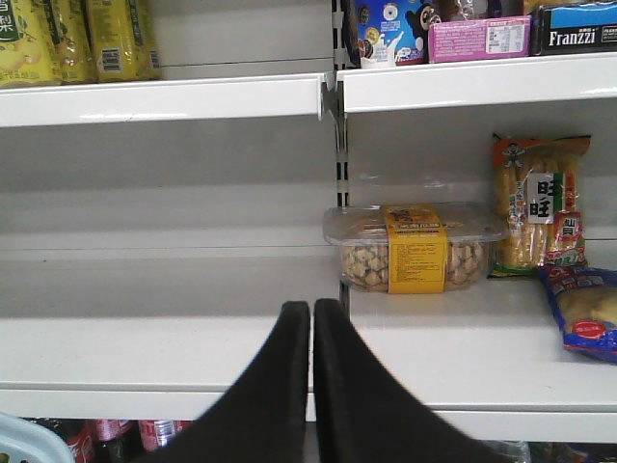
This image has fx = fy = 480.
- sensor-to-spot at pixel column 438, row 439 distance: 0.062 m
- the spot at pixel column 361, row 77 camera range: 0.355 m
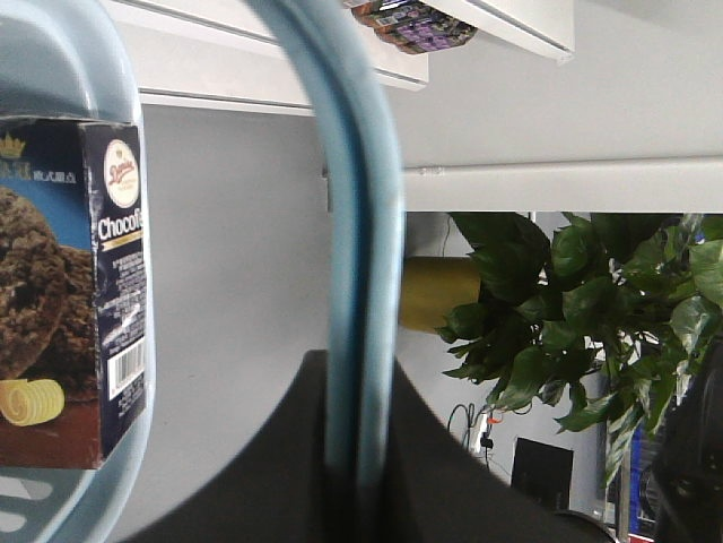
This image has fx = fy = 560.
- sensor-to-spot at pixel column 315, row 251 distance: 1.565 m
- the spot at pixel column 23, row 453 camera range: 0.201 m
